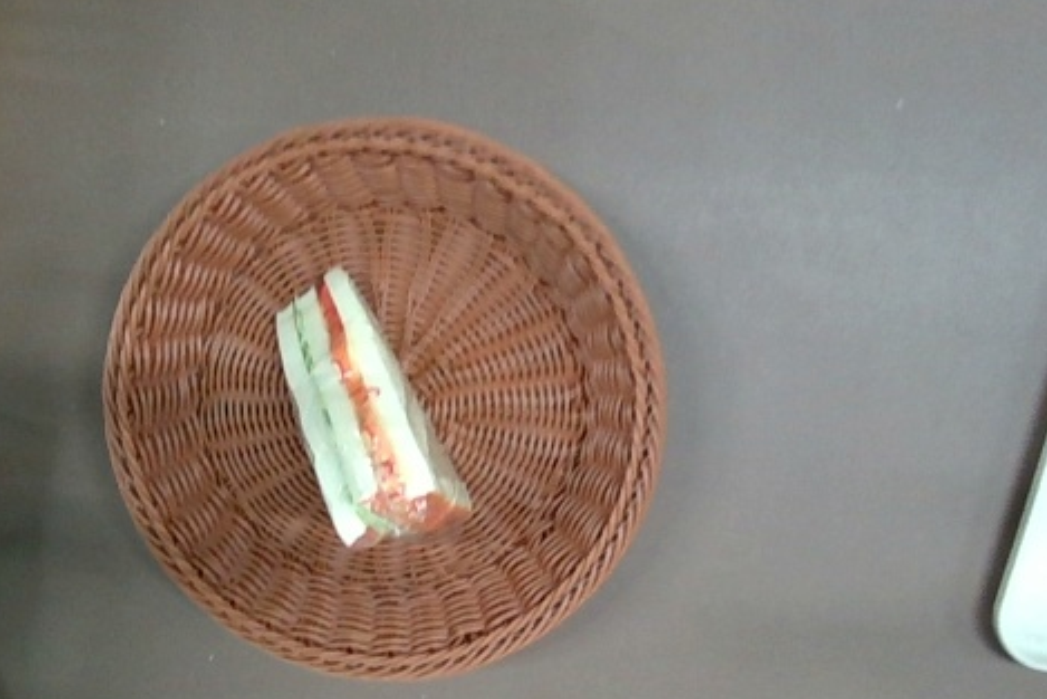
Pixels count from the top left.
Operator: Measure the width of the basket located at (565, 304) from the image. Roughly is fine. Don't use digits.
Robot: eleven inches
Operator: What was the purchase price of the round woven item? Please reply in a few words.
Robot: Cannot be determined from the photo.
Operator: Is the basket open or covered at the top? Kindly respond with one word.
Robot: Open
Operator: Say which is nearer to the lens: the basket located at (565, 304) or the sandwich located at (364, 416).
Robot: the sandwich
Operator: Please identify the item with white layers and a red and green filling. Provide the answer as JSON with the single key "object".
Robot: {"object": "sandwich"}
